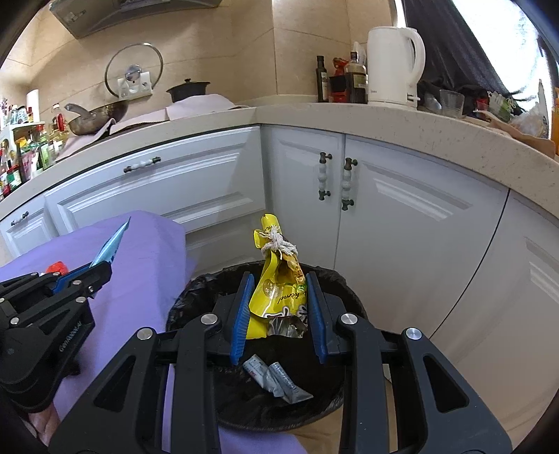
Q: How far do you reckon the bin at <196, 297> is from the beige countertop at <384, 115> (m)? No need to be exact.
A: 0.41 meters
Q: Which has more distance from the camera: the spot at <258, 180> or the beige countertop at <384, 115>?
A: the spot at <258, 180>
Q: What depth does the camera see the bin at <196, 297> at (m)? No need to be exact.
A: 0.30 meters
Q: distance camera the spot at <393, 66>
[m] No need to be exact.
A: 0.38 meters
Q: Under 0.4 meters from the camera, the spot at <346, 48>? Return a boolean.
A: false
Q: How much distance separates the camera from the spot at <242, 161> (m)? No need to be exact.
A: 0.68 meters
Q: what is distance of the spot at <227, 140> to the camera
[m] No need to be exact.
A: 0.62 meters
